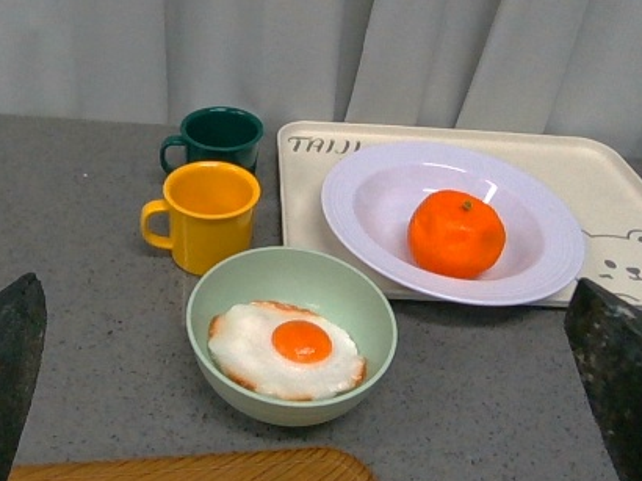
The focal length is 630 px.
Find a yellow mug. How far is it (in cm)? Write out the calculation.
Position in the image: (210, 196)
Edges: (173, 257), (241, 168)
Span in pixels = √((241 - 173)² + (257 - 168)²) = 112 px
Physical span ≈ 9.3 cm
Depth = focal length · physical span / span in pixels = 630 · 9.3 / 112 = 52.3 cm
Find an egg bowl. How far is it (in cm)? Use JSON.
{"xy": [309, 279], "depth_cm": 46.2}
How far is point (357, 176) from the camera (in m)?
0.599
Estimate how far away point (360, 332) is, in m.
0.433
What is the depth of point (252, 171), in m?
0.599
